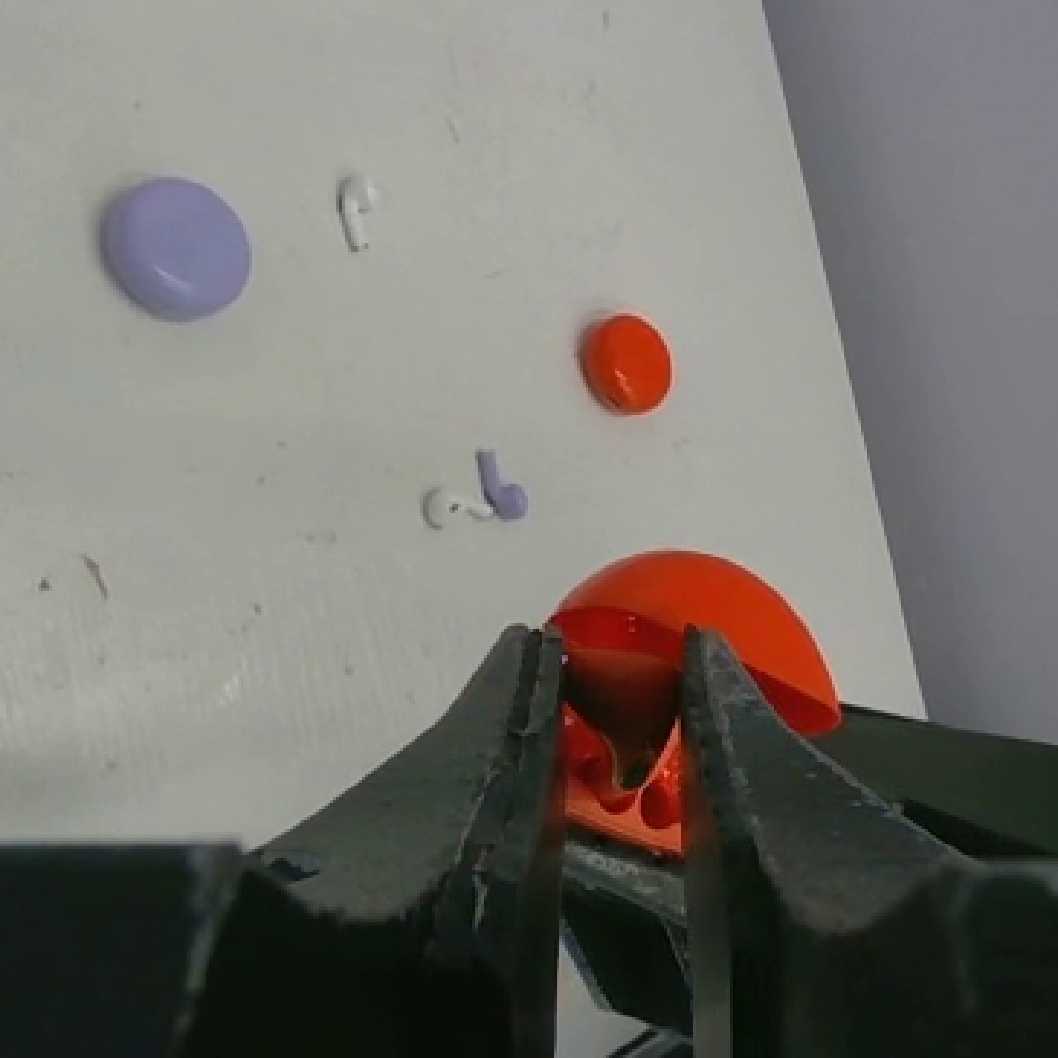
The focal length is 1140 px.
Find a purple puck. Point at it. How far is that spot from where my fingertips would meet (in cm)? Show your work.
Where the fingertips would meet: at (625, 656), depth ~ 14.9 cm
Purple puck: at (175, 244), depth ~ 39.0 cm
Ahead = object depth - fingertip depth = 39.0 - 14.9 = 24.1 cm
Right of the fingertips ~ -15.5 cm
Down from the fingertips ~ -11.2 cm
Total distance = sqrt(ahead**2 + right**2 + down**2) = sqrt(24.1**2 + (-15.5)**2 + (-11.2)**2) = 30.8 cm
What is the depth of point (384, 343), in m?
0.469
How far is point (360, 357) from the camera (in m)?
0.459
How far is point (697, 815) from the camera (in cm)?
12.3
